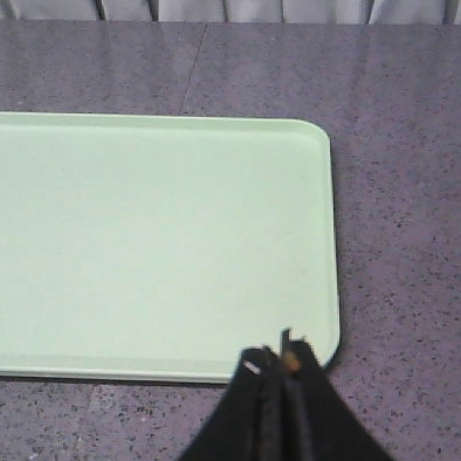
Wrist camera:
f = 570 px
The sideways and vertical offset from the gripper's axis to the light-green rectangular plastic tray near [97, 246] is 12cm left and 8cm down.
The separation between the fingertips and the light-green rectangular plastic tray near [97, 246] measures 31cm.
